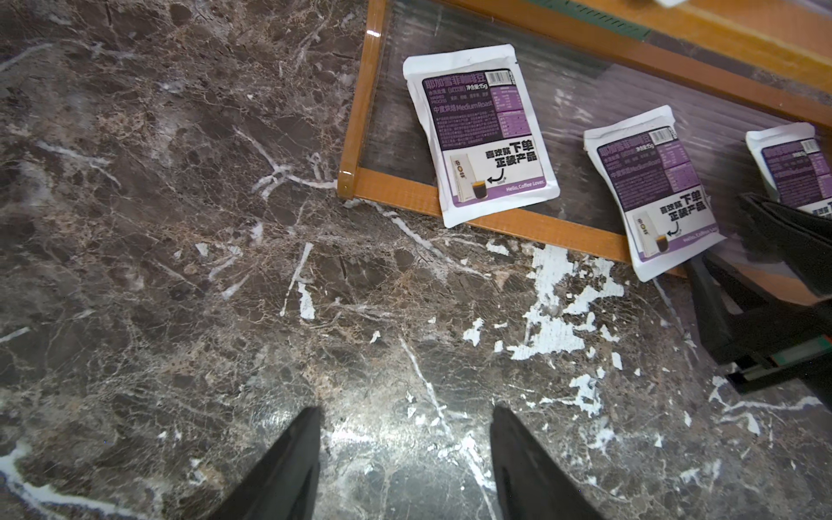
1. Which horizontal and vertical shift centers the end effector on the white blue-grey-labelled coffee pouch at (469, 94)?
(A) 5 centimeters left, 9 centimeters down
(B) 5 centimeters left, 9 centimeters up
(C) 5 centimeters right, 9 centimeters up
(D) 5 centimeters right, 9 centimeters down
(C)
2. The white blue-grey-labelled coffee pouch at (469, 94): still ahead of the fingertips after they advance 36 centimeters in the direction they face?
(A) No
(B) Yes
(A)
